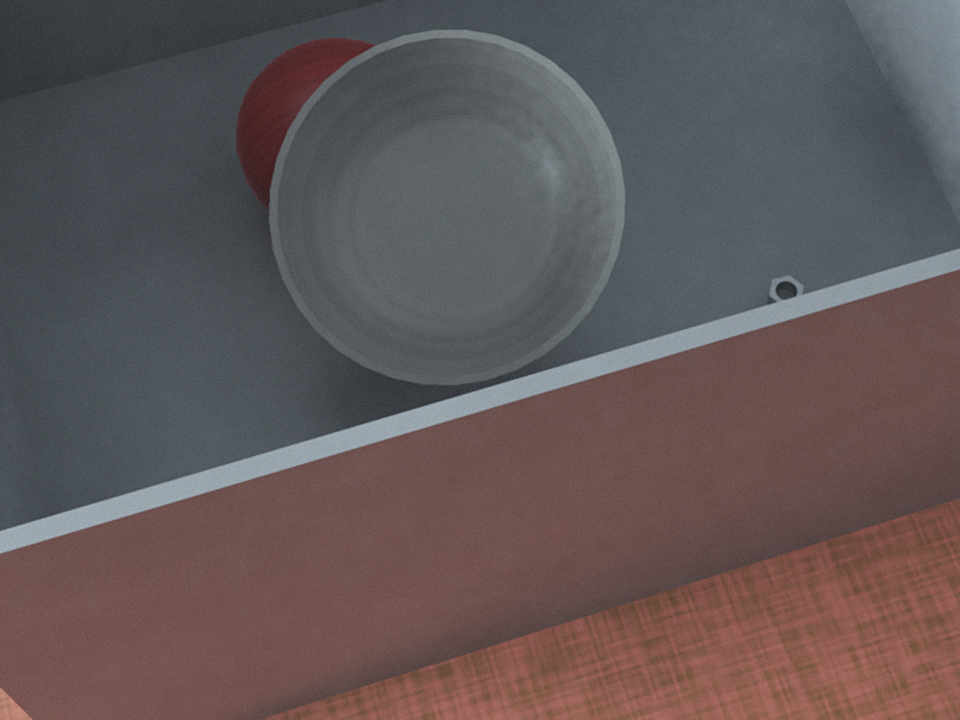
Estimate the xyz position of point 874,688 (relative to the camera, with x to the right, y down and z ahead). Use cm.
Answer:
(14.5, 12.1, 62.3)

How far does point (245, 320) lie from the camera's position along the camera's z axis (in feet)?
2.250

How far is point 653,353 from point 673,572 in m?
0.200

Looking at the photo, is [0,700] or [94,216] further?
[94,216]

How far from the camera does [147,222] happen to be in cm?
70.6

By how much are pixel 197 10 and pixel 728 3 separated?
233 mm

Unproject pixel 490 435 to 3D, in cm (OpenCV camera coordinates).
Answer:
(0.3, 2.0, 44.8)

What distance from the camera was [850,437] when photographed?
0.546 meters

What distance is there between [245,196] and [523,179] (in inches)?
5.41

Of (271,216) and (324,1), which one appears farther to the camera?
(324,1)

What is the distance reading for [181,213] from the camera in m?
0.707

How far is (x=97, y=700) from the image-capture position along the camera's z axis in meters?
0.540

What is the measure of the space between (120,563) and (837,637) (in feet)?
0.980

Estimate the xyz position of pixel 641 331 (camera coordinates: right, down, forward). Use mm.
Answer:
(65, -12, 683)

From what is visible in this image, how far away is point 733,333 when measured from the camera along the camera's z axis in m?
0.441

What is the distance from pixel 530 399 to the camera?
0.435 metres

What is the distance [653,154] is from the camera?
719 mm

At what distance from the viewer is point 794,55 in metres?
0.741

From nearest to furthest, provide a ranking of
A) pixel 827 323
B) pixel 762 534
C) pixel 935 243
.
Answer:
pixel 827 323 < pixel 762 534 < pixel 935 243

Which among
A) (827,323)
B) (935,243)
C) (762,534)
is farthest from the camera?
(935,243)

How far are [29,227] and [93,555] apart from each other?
0.303 m

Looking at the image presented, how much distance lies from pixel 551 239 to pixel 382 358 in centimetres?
7.8

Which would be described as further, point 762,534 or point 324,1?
point 324,1
